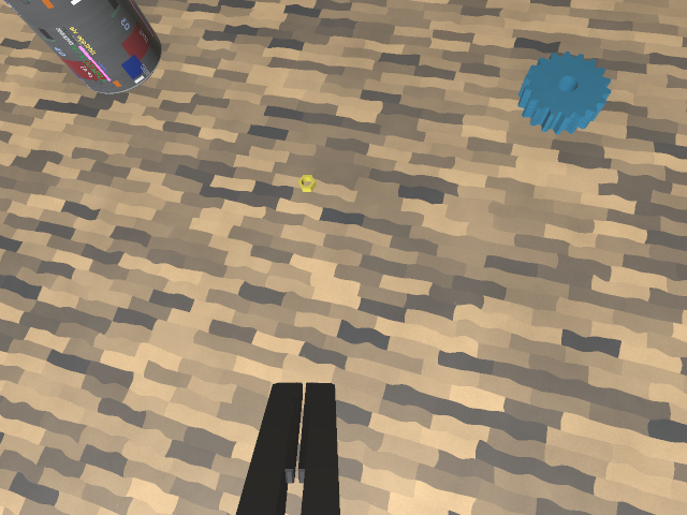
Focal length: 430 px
Which has the larger depth value, pixel x=330, y=106 or pixel x=154, y=461?
Answer:
pixel x=330, y=106
i need the depth for pixel x=347, y=77
[inches] Roughly is fine. Leave out the unit.
Answer:
12
Checking: how far is the nut seen at x=304, y=180 from my camera right now in inches? Roughly is fine. Leave out the unit.
Answer:
11
Please estimate how far the gear seen at x=558, y=103 lies from the nut seen at x=304, y=180. [inches] Roughly is fine. Leave out the unit.
Answer:
6
